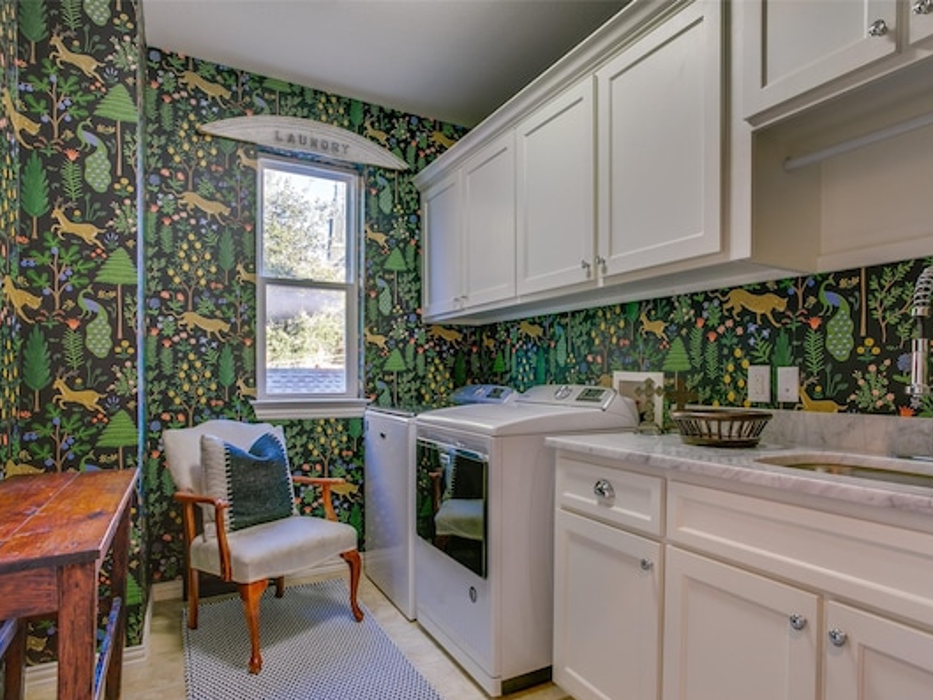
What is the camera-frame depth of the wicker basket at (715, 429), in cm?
168.2
